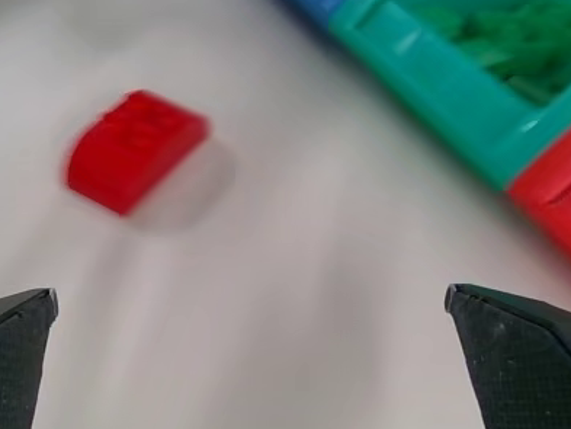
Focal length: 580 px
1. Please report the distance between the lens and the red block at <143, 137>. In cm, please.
22.9 cm
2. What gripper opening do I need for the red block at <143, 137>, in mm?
34 mm
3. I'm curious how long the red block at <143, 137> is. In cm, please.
5.3 cm
